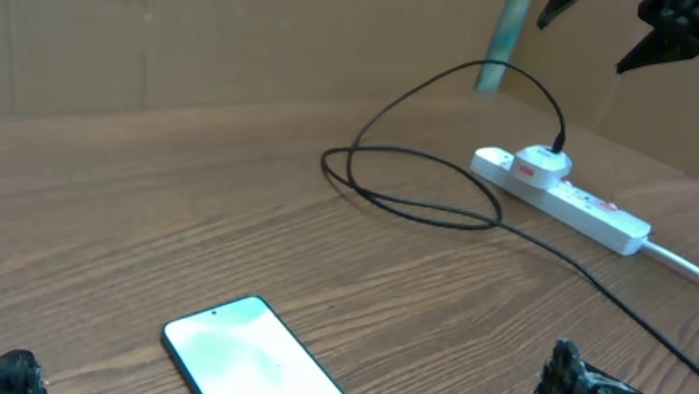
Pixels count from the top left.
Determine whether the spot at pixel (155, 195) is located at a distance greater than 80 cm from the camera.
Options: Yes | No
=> No
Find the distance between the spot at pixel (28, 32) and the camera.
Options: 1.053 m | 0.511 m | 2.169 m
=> 0.511 m
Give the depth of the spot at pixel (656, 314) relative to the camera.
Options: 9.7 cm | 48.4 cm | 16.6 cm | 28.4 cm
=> 48.4 cm
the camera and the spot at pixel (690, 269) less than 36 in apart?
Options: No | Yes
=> Yes
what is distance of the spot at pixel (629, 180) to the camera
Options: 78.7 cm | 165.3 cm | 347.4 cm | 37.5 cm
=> 78.7 cm
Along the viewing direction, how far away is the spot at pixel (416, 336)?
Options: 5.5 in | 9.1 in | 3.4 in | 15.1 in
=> 15.1 in
